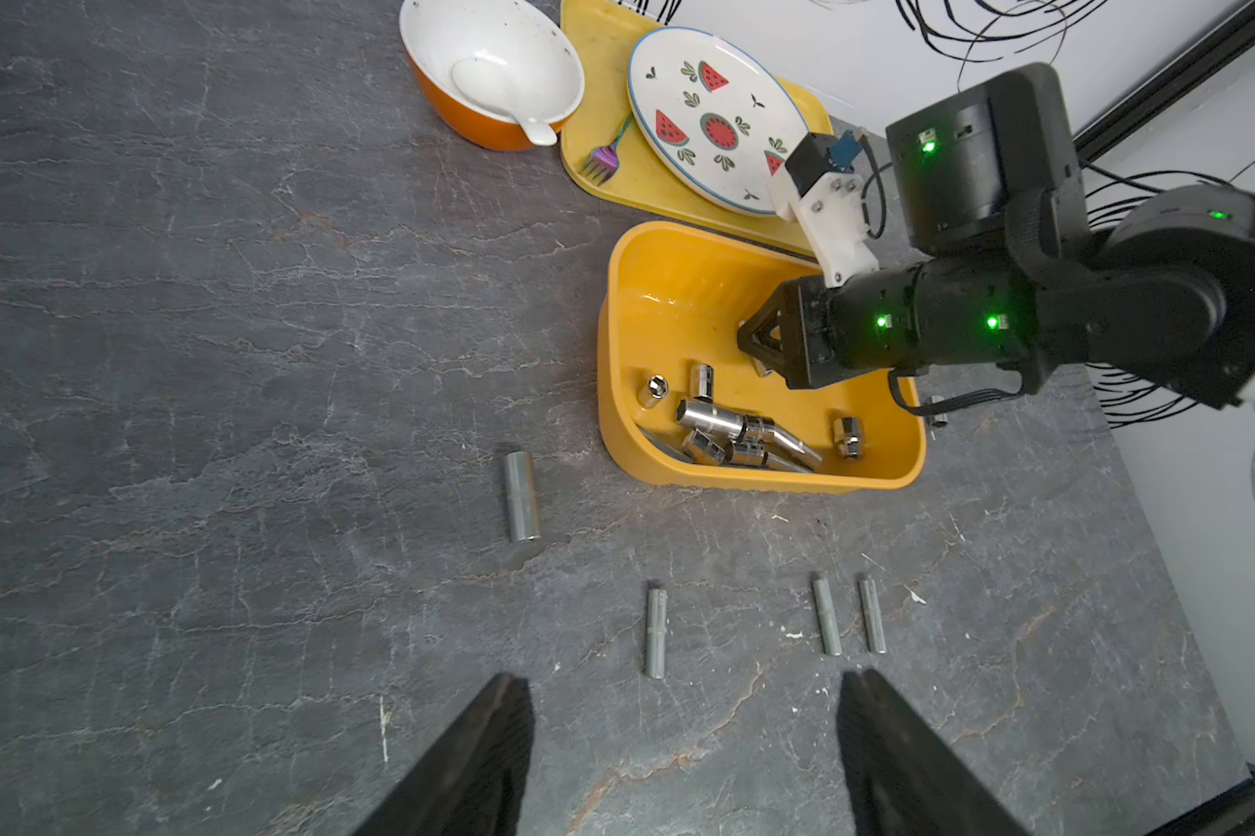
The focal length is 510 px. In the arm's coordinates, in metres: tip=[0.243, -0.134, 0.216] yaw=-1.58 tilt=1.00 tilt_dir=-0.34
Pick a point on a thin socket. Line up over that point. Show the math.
Thin socket: pixel (517, 462)
Where the gripper would land: (500, 676)
Error right in the picture ~ -0.008 m (as if seen from straight overhead; perspective puts the point's pixel right of the landing spot)
Error up in the picture ~ 0.104 m
Picture right, in the arm's axes = (cos(yaw), sin(yaw)) = (cos(-1.58), sin(-1.58)) = (-0.009, -1.000)
Picture up, in the arm's axes = (-sin(yaw), cos(yaw)) = (1.000, -0.009)
Move = error right * picture right + error up * picture up = -0.008 * (-0.009, -1.000) + 0.104 * (1.000, -0.009) = (0.104, 0.007) m
New position = tip + move = (0.243, -0.134) + (0.104, 0.007) = (0.347, -0.127) m
Length of the move = sqrt(0.104**2 + 0.007**2) = 0.104 m
Lined up to begin with (within 0.02 m)? 0.104 >= 0.02, so no
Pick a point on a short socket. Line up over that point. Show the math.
Short socket: pixel (655, 388)
Where the gripper would land: (500, 676)
Error right in the picture ~ 0.074 m
Error up in the picture ~ 0.165 m
Picture right, in the arm's axes = (cos(yaw), sin(yaw)) = (cos(-1.58), sin(-1.58)) = (-0.009, -1.000)
Picture up, in the arm's axes = (-sin(yaw), cos(yaw)) = (1.000, -0.009)
Move = error right * picture right + error up * picture up = 0.074 * (-0.009, -1.000) + 0.165 * (1.000, -0.009) = (0.164, -0.075) m
New position = tip + move = (0.243, -0.134) + (0.164, -0.075) = (0.407, -0.209) m
Length of the move = sqrt(0.164**2 + (-0.075)**2) = 0.180 m
Lined up to begin with (within 0.02 m)? 0.180 >= 0.02, so no
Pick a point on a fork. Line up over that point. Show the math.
Fork: pixel (599, 168)
Where the gripper would land: (500, 676)
Error right in the picture ~ 0.025 m
Error up in the picture ~ 0.341 m
Picture right, in the arm's axes = (cos(yaw), sin(yaw)) = (cos(-1.58), sin(-1.58)) = (-0.009, -1.000)
Picture up, in the arm's axes = (-sin(yaw), cos(yaw)) = (1.000, -0.009)
Move = error right * picture right + error up * picture up = 0.025 * (-0.009, -1.000) + 0.341 * (1.000, -0.009) = (0.341, -0.028) m
New position = tip + move = (0.243, -0.134) + (0.341, -0.028) = (0.584, -0.162) m
Length of the move = sqrt(0.341**2 + (-0.028)**2) = 0.342 m
Lined up to begin with (within 0.02 m)? 0.342 >= 0.02, so no
